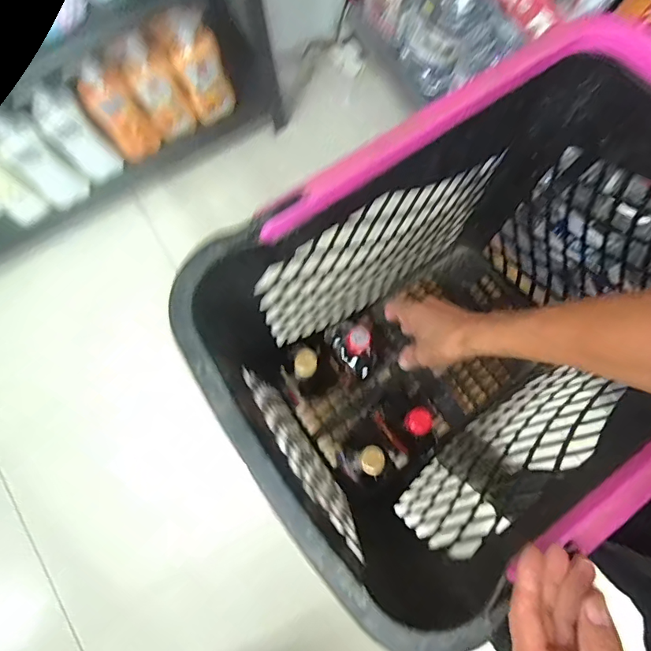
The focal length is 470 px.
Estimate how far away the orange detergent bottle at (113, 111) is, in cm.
98.3
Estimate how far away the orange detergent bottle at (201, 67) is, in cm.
102.2
